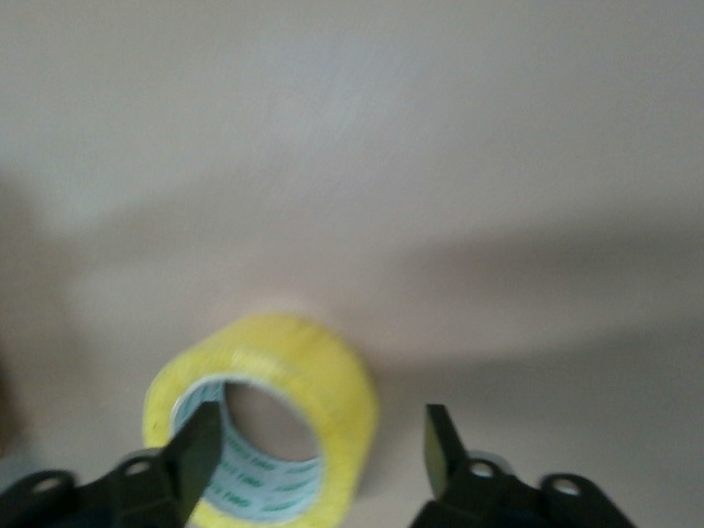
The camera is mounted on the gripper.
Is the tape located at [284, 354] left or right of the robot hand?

left

